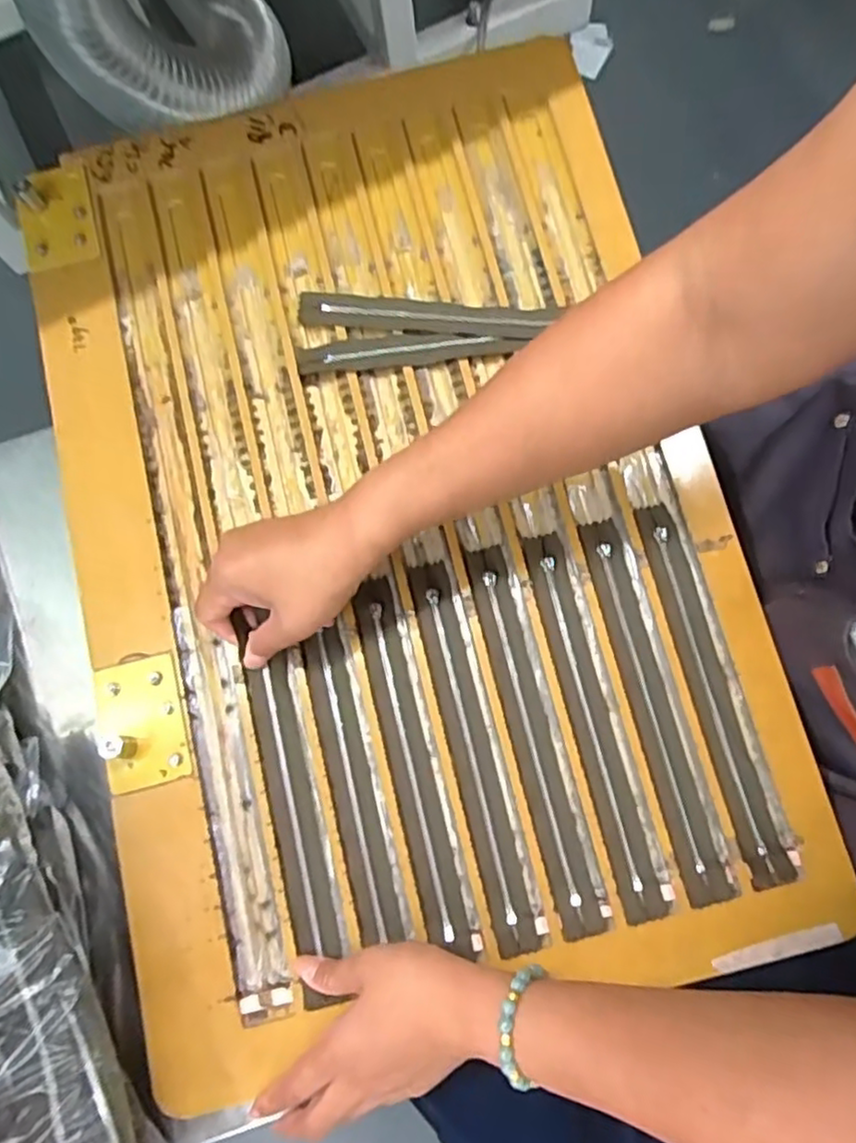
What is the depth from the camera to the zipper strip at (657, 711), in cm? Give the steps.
Edge pixels: (601, 522), (716, 903)
Actual span across the view ≈ 26.4 cm
Span in the image = √((716 - 601)² + (903 - 522)²) = 398 px
Focal length ≈ 650 px
Depth = focal length × actual span / span in the image = 650 × 26.4 / 398 = 43.1 cm
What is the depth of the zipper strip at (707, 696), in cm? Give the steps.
Edge pixels: (656, 506), (777, 886)
Actual span across the view ≈ 26.6 cm
Span in the image = √((777 - 656)² + (886 - 506)²) = 399 px
Depth = focal length × actual span / span in the image = 650 × 26.6 / 399 = 43.3 cm
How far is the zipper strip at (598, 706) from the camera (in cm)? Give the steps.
Edge pixels: (541, 535), (653, 920)
Actual span across the view ≈ 26.5 cm
Span in the image = √((653 - 541)² + (920 - 535)²) = 401 px
Depth = focal length × actual span / span in the image = 650 × 26.5 / 401 = 43.0 cm
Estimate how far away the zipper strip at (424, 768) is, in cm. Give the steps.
Edge pixels: (371, 583), (460, 955)
Actual span across the view ≈ 25.3 cm
Span in the image = √((460 - 371)² + (955 - 583)²) = 382 px
Depth = focal length × actual span / span in the image = 650 × 25.3 / 382 = 43.0 cm
